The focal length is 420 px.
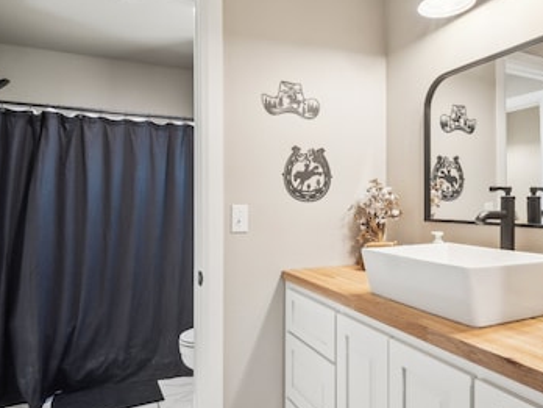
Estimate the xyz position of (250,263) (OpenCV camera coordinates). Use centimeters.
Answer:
(-7, 25, 183)

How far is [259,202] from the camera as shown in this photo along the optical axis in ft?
6.04

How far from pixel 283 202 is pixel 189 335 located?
4.24 feet

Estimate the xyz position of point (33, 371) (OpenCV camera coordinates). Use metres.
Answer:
(-1.38, 0.99, 2.74)

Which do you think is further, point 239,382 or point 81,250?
point 81,250

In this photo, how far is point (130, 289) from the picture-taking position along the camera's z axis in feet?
10.3

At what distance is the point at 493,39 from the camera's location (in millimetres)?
1474

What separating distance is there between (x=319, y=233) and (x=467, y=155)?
74cm

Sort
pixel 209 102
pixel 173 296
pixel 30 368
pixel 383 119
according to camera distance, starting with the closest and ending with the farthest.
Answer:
1. pixel 209 102
2. pixel 383 119
3. pixel 30 368
4. pixel 173 296

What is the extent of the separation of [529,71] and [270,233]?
119 cm

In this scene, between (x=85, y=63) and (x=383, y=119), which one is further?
(x=85, y=63)

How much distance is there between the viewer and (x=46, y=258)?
3.00 m

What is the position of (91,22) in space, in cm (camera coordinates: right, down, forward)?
(-110, -114, 281)

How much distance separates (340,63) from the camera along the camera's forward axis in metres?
1.99

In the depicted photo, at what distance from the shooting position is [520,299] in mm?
983

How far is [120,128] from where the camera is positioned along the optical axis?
320cm

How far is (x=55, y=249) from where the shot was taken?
303cm

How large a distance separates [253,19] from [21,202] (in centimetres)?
200

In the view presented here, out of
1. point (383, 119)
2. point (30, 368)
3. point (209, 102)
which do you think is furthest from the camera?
point (30, 368)

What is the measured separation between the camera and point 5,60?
10.4ft

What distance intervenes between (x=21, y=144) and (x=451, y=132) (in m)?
2.63

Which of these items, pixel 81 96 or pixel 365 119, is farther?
pixel 81 96

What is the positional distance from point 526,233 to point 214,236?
118 cm
